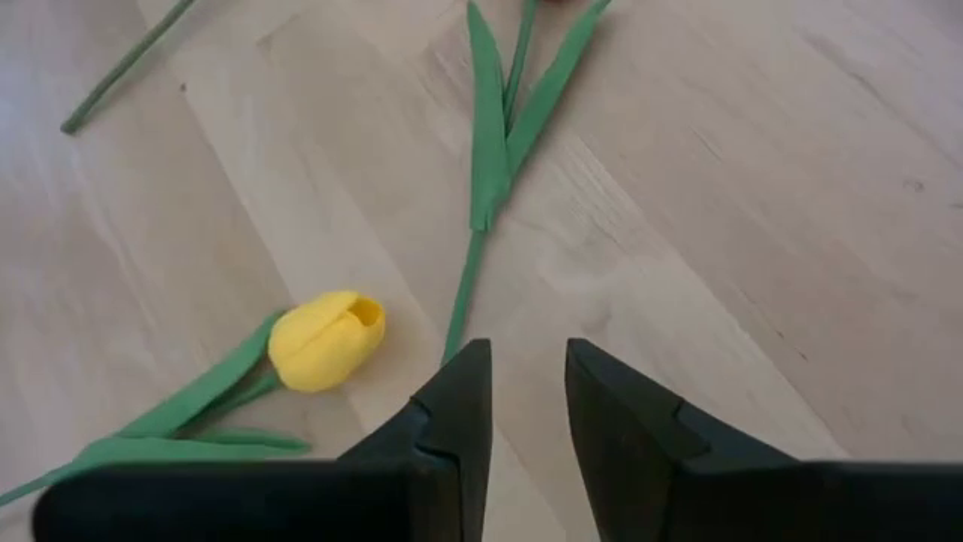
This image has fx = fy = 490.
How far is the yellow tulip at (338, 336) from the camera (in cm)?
17.7
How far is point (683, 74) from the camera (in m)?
0.201
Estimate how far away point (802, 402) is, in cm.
16.6
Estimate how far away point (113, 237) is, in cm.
24.2
